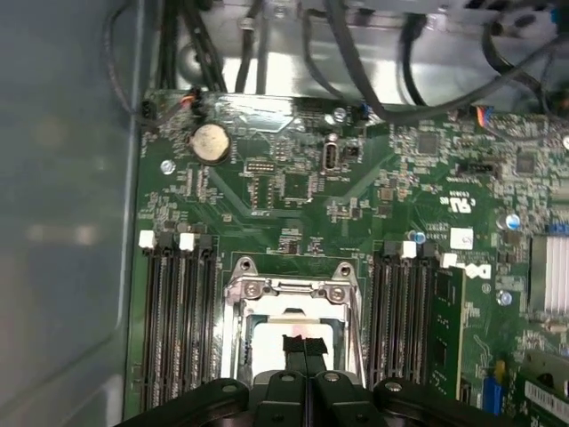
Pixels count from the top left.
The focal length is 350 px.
From the camera, how far is the cpu at (267, 342)? Round it. Say it as you would aloud.
nineteen centimetres

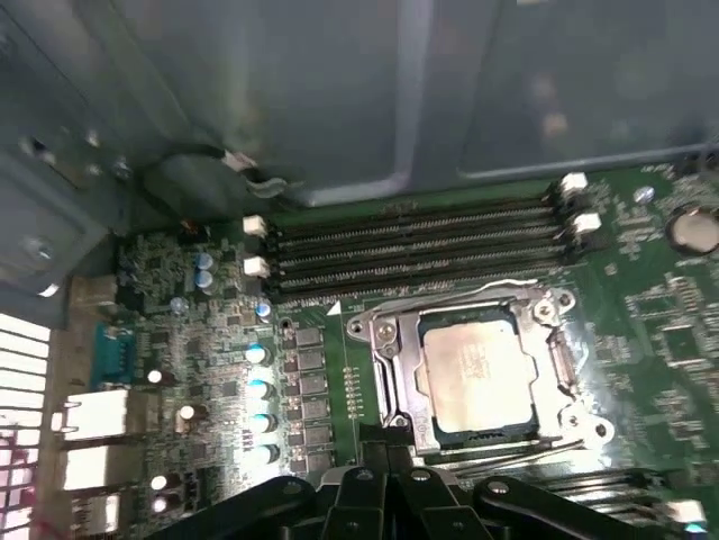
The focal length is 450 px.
From the camera, how far is the cpu at (482, 376)? Round it. Say it as you would aloud.
nineteen centimetres

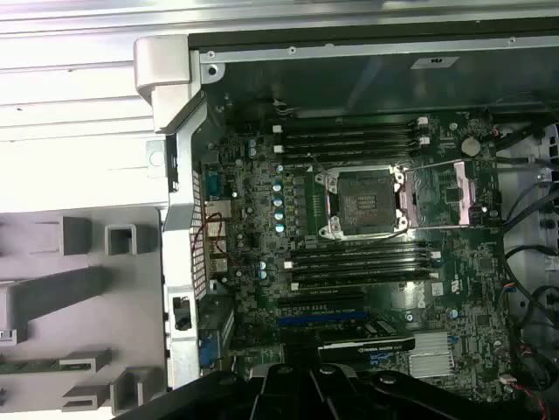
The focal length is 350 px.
From the camera, how far is the socket at (362, 206)? Round it. Say it as you would aloud.
thirty-six centimetres

